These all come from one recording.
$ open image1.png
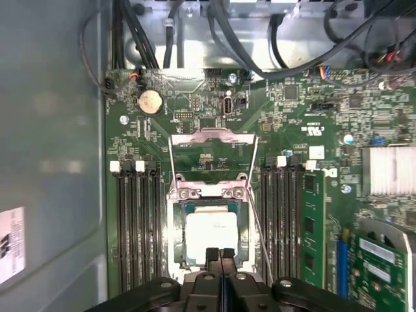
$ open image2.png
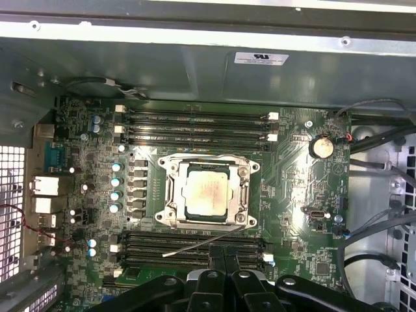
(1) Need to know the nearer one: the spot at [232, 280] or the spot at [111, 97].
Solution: spot at [232, 280]
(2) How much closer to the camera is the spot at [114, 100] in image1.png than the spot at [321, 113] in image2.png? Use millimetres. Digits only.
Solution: 39
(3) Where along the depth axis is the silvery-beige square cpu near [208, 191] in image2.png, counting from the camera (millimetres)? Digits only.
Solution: 256
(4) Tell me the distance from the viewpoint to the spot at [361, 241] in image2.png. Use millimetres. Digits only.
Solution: 276
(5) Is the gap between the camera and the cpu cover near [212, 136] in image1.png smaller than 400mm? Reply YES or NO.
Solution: YES
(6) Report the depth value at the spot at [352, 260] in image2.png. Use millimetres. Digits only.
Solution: 267
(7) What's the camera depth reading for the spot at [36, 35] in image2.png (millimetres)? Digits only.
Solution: 118
